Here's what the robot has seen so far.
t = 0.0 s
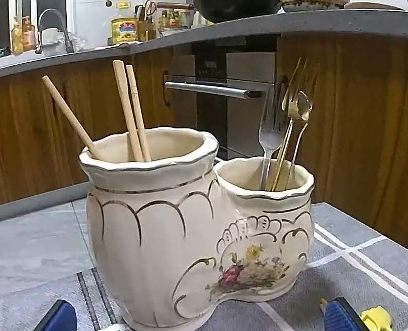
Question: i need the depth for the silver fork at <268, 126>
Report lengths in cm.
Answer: About 27.4 cm.

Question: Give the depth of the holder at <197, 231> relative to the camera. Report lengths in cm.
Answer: It's roughly 16.9 cm from the lens.

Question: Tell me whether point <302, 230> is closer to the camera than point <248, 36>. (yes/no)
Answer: yes

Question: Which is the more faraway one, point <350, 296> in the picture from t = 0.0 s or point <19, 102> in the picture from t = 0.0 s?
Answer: Point <19, 102> in the picture from t = 0.0 s, by depth.

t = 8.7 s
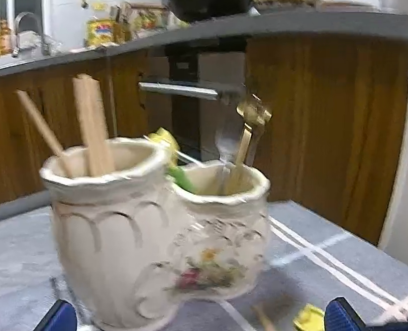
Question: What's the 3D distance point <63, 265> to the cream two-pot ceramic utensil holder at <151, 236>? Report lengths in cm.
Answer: 6.5 cm or so.

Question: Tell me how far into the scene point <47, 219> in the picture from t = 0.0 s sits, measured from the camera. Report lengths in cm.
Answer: Estimated at 139.5 cm.

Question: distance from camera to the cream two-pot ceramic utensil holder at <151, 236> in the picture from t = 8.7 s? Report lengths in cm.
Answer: That's 18.1 cm.

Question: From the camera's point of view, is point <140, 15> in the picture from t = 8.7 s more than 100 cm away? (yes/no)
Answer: yes

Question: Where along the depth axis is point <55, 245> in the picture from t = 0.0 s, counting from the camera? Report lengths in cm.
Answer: The depth is 118.5 cm.

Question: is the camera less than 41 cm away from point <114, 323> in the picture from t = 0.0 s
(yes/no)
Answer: yes

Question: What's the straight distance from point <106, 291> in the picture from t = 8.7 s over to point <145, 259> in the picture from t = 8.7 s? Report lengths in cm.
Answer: About 3.5 cm, straight-line.

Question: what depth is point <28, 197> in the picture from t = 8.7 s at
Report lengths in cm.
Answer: The camera is 144.4 cm from point <28, 197> in the picture from t = 8.7 s.

